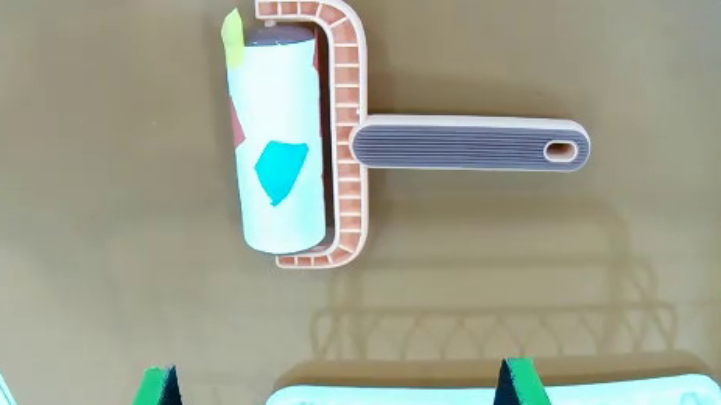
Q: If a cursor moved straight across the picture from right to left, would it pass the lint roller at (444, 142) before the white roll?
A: Yes
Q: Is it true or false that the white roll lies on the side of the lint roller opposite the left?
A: False
